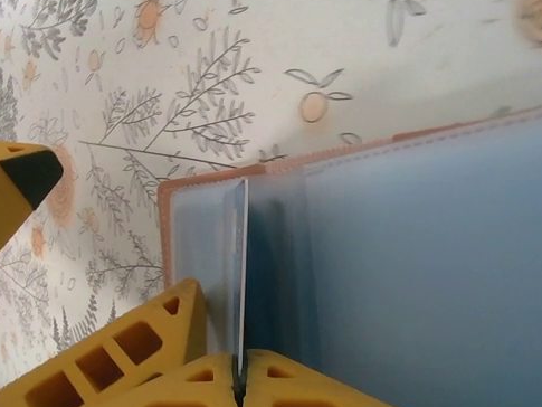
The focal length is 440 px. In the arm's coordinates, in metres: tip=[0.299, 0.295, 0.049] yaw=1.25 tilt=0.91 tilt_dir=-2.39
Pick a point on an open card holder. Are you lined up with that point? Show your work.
Open card holder: at (172, 228)
Where the gripper would land if lowered vertically: (337, 337)
Gap right in the picture: about -0.074 m
Gap up in the picture: about 0.024 m
Picture right, in the arm's axes = (cos(yaw), sin(yaw)) = (cos(1.25), sin(1.25)) = (0.315, 0.949)
Picture up, in the arm's axes = (-sin(yaw), cos(yaw)) = (-0.949, 0.315)
Move = gap right * picture right + gap up * picture up = -0.074 * (0.315, 0.949) + 0.024 * (-0.949, 0.315) = (-0.046, -0.063) m
Target = tip + move = (0.299, 0.295) + (-0.046, -0.063) = (0.253, 0.232) m
Distance to move = sqrt((-0.046)^2 + (-0.063)^2) = 0.078 m
Lined up (within 0.02 m)? 0.078 >= 0.02, so no
